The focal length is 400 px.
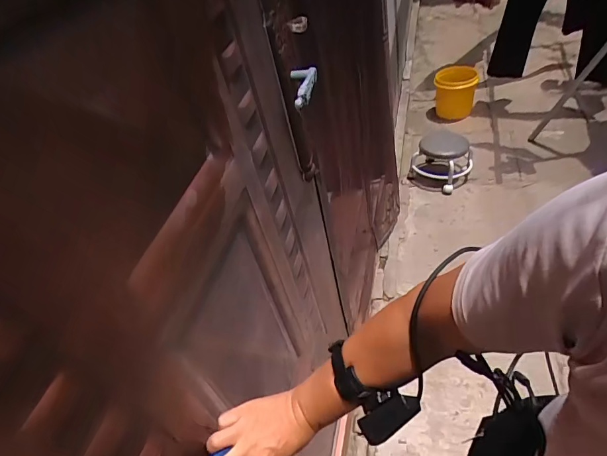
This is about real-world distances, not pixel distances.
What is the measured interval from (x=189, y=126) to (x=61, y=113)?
148 millimetres

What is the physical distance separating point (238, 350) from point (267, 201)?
23.9cm

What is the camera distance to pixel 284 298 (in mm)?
767

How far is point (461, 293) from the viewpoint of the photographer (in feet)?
1.092

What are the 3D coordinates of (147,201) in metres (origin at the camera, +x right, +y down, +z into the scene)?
(-0.205, -0.034, 0.523)

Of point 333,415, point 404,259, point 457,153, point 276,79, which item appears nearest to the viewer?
point 333,415

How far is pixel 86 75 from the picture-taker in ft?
1.406

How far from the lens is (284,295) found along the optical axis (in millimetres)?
765

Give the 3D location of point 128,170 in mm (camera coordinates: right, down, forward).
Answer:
(-219, -73, 499)

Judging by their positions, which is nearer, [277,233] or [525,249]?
[525,249]

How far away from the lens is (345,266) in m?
1.487

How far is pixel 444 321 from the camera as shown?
38.1 cm

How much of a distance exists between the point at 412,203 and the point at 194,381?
6.070 feet

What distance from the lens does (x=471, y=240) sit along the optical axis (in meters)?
2.032

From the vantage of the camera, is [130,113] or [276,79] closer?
[130,113]

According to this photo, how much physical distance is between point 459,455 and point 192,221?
1236mm

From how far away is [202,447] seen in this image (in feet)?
1.607

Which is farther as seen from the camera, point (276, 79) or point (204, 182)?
point (276, 79)

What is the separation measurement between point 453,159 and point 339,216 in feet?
3.267

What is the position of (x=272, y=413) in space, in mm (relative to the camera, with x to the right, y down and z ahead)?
(-39, 235, 505)

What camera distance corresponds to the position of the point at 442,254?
6.154 feet

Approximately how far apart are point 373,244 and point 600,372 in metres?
1.709

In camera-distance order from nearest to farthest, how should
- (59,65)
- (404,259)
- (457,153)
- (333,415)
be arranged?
(59,65)
(333,415)
(404,259)
(457,153)
